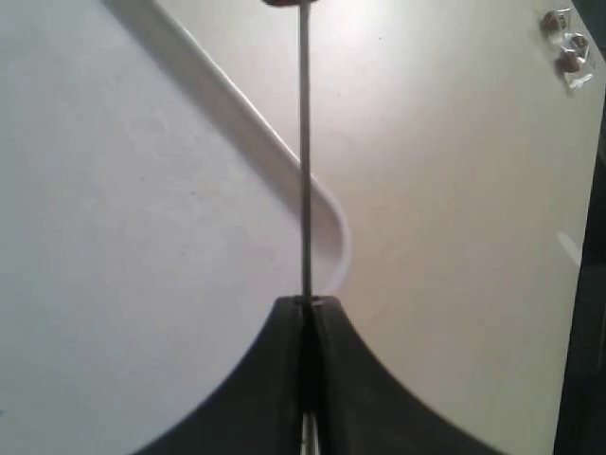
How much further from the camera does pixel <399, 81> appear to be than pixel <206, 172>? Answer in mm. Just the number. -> 118
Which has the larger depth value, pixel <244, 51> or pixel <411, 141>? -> pixel <411, 141>
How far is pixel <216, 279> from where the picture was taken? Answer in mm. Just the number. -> 199
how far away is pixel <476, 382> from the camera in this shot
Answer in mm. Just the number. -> 295
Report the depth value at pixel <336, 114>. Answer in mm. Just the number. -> 277
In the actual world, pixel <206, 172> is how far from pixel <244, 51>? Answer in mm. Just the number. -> 75
